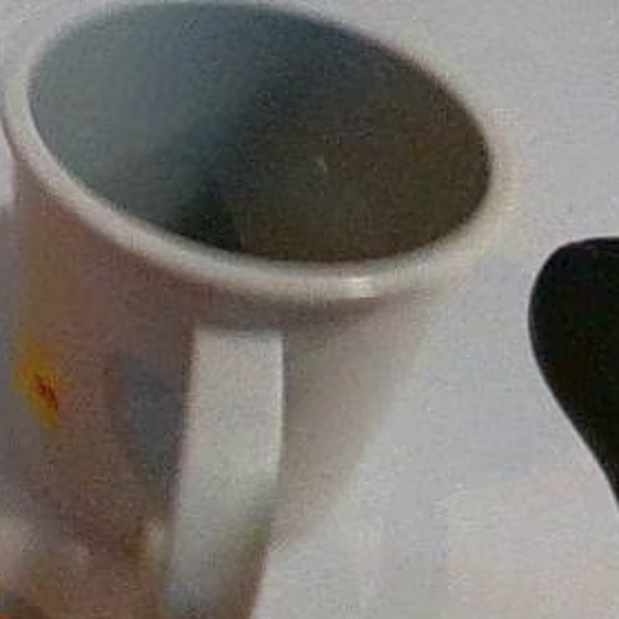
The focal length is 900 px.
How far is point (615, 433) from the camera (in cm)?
8.9
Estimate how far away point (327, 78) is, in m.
0.172
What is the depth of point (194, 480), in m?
0.108
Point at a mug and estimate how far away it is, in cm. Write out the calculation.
Pixel: (254, 191)
Edge pixels: (54, 497), (322, 19)
Apparent size = √((322 − 54)² + (497 − 19)²) = 548 px
Real size ≈ 10.4 cm
Distance = focal length × real size / apparent size = 900 × 10.4 / 548 = 17.1 cm
